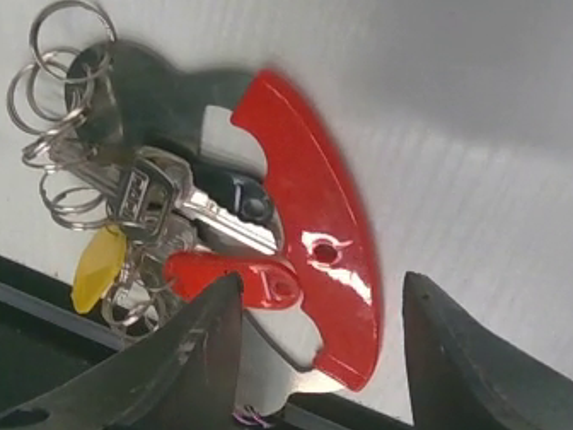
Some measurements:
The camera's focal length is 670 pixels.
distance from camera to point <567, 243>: 18.4 centimeters
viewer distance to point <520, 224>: 18.6 centimeters
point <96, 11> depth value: 19.6 centimeters
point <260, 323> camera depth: 24.0 centimeters
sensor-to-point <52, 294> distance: 27.2 centimeters
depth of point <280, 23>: 18.0 centimeters
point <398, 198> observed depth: 19.5 centimeters
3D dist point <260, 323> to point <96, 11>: 11.7 centimeters
